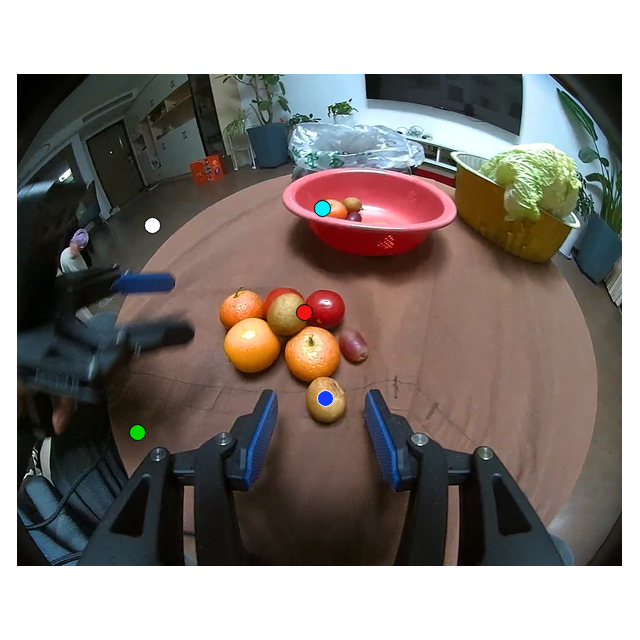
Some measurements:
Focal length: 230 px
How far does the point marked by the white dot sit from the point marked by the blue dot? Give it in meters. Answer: ~2.530 m.
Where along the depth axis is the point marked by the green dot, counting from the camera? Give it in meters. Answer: ~0.141 m.
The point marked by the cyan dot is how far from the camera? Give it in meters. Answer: ~0.247 m.
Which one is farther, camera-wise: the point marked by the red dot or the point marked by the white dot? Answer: The point marked by the white dot.
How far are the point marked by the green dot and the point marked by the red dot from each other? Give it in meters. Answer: ~0.176 m.
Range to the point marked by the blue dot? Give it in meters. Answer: ~0.132 m.
